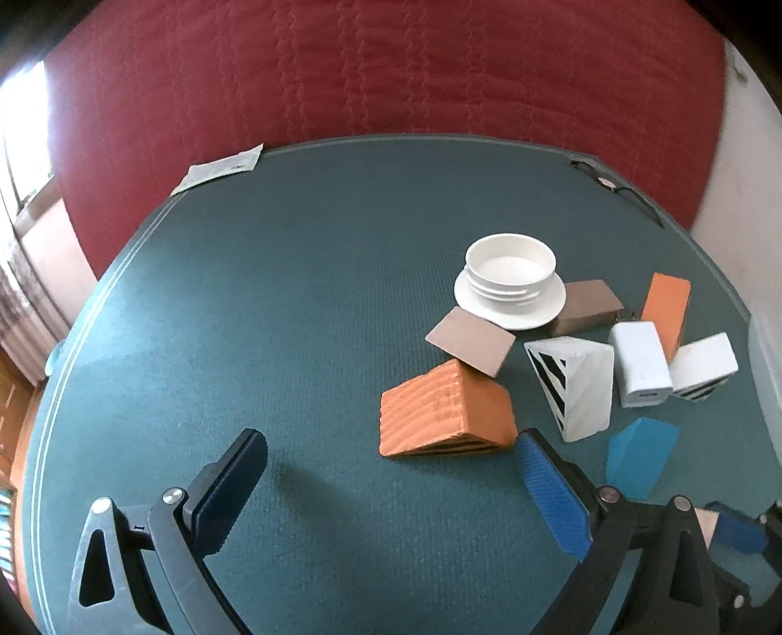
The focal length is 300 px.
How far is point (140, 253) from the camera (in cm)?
22.9
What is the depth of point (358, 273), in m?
0.18
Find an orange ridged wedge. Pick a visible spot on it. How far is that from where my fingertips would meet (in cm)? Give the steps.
Where the fingertips would meet: at (392, 422), depth: about 13.1 cm
Orange ridged wedge: at (445, 415), depth: about 10.0 cm
Forward = object depth - fingertip depth = 10.0 - 13.1 = -3.1 cm
Right of the fingertips: about 1.8 cm
Down from the fingertips: about -1.0 cm
Distance = sqrt(forward^2 + right^2 + down^2) = sqrt((-3.1)^2 + 1.8^2 + (-1.0)^2) = 3.7 cm
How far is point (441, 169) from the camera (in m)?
0.30
